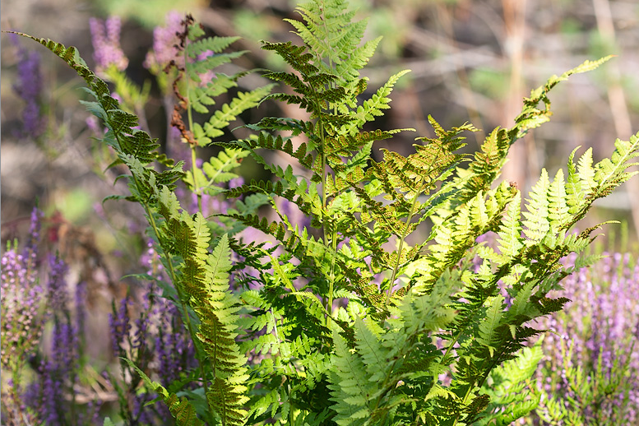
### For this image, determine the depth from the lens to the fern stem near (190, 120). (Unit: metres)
0.800 m, roughly.

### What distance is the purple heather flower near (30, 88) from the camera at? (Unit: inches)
Close to 47.3 in.

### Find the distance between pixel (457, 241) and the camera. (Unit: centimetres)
The depth is 69.8 cm.

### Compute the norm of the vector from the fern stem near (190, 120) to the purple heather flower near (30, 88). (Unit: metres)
Somewhere around 0.474 m.

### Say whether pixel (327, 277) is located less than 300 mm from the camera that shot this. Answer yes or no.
No

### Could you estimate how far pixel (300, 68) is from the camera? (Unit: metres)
Around 0.700 m.

